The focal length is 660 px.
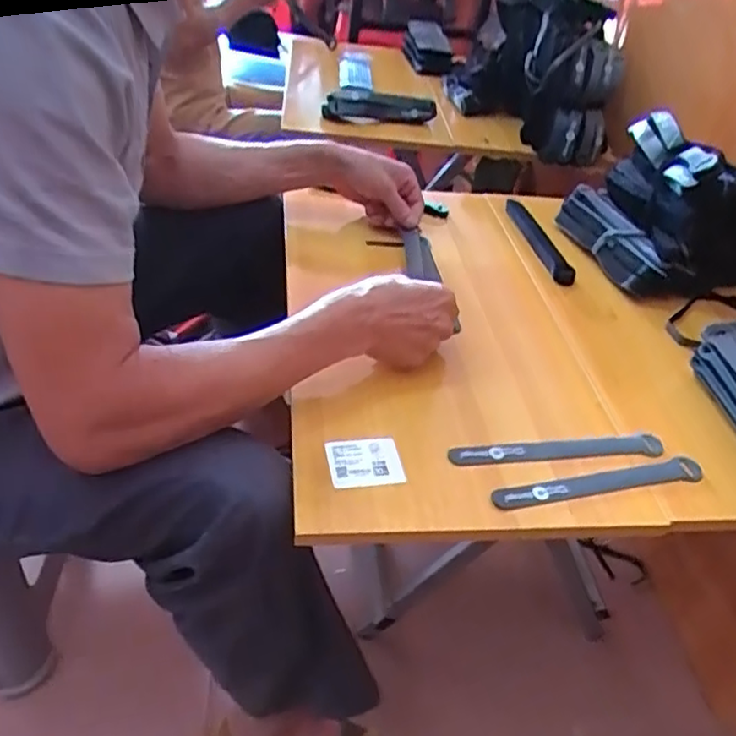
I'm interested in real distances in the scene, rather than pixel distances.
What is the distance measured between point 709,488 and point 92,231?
53.4 centimetres

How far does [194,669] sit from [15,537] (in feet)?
2.802

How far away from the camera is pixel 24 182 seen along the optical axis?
401 mm

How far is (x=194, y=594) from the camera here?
0.530 metres

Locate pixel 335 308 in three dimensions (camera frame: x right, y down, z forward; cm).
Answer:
(-2.8, -5.1, 56.3)

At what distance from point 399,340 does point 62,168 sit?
0.990ft

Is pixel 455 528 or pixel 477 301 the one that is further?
pixel 477 301

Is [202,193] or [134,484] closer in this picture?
[134,484]

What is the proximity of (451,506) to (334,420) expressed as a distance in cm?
13.2

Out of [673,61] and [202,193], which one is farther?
[673,61]

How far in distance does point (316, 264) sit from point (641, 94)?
2.515 feet

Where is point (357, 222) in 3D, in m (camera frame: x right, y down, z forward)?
(-0.014, -0.201, 0.909)

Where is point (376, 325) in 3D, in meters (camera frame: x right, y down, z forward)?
(0.007, -0.037, 0.581)

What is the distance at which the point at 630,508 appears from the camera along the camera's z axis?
1.766 ft

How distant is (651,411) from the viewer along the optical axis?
722mm

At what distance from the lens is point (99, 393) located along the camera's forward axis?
466 millimetres

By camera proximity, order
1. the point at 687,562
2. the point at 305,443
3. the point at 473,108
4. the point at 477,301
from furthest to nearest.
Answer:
1. the point at 473,108
2. the point at 687,562
3. the point at 477,301
4. the point at 305,443

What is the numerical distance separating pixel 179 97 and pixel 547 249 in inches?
32.82

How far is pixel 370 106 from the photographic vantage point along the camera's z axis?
117.1 cm

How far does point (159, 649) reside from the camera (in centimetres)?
125.2

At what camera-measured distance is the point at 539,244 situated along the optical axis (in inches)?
34.40

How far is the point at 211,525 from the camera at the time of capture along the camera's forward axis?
19.58 inches

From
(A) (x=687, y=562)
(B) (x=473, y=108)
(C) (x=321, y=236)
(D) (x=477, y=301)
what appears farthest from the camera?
(B) (x=473, y=108)
